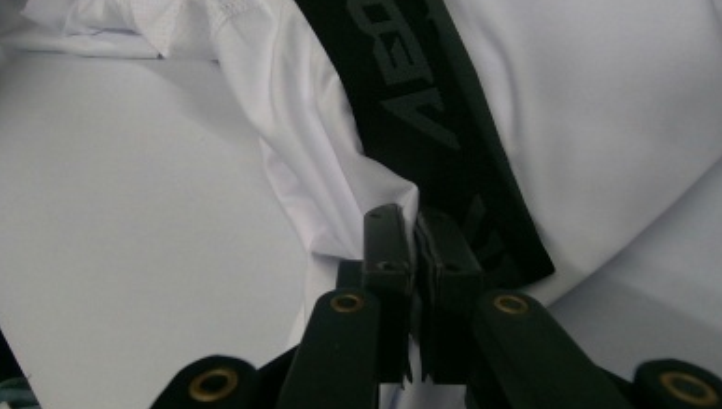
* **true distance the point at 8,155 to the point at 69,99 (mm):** 56
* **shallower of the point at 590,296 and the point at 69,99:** point at 590,296
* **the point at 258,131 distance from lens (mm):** 174
